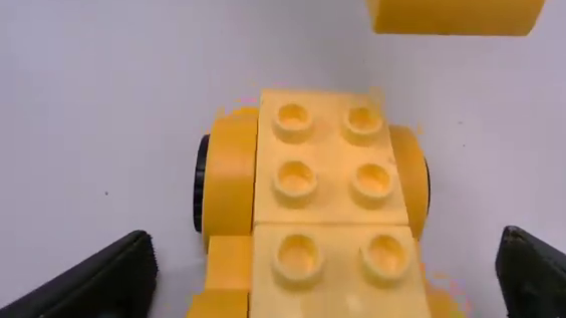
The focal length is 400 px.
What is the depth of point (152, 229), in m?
0.112
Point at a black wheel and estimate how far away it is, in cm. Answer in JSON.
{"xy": [199, 173], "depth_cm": 9.8}
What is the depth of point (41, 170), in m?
0.119
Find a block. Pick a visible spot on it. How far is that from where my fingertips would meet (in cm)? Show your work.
Where the fingertips would meet: at (325, 251), depth ≈ 9.5 cm
Block: at (328, 283), depth ≈ 7.2 cm
Forward = object depth − fingertip depth = 7.2 − 9.5 = -2.3 cm
Right of the fingertips ≈ 0.0 cm
Down from the fingertips ≈ -0.3 cm
Distance = √(forward² + right² + down²) = √((-2.3)² + 0.0² + (-0.3)²) = 2.3 cm
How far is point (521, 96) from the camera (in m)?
0.178
